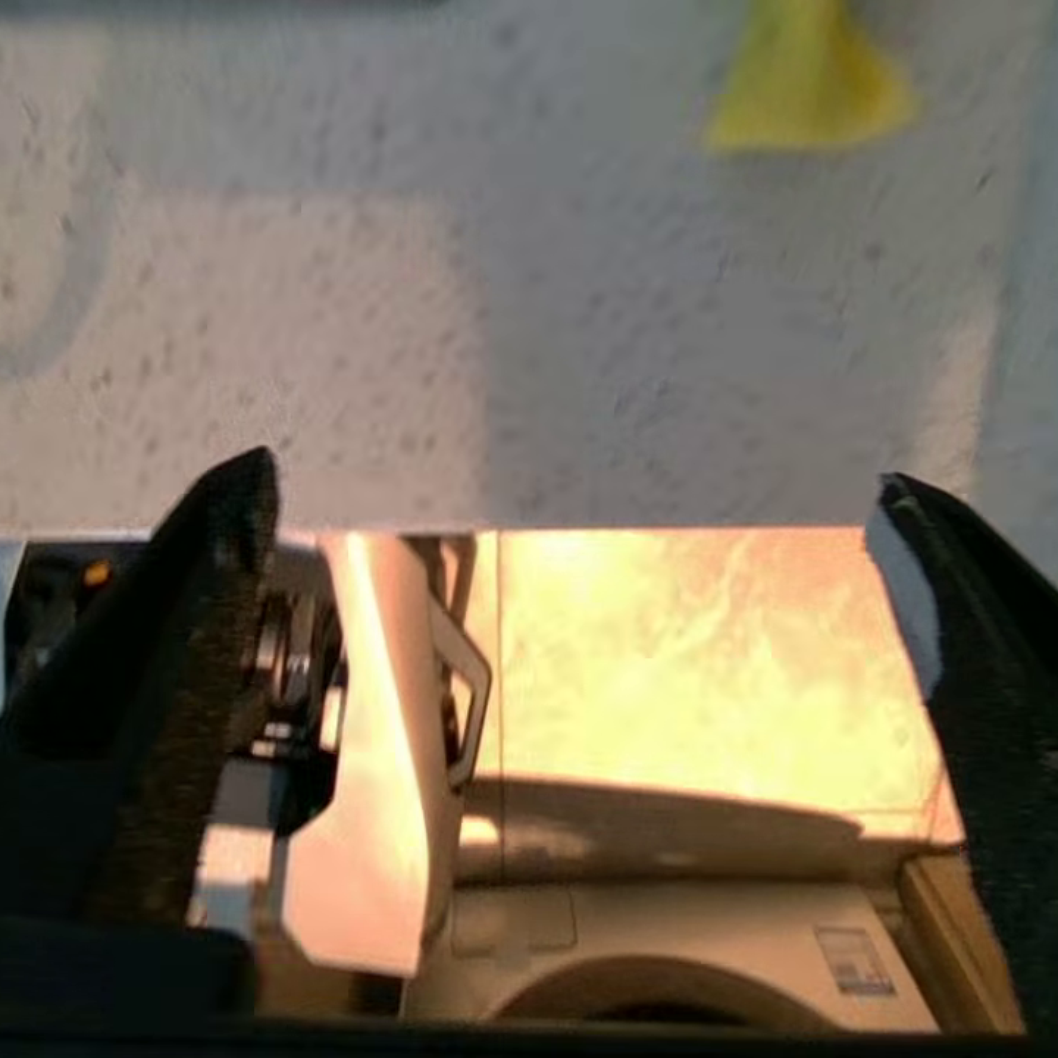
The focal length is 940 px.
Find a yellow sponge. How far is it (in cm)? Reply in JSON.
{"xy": [819, 93], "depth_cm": 17.9}
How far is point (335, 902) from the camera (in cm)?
110.7
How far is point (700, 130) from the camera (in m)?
0.18
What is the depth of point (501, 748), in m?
1.24
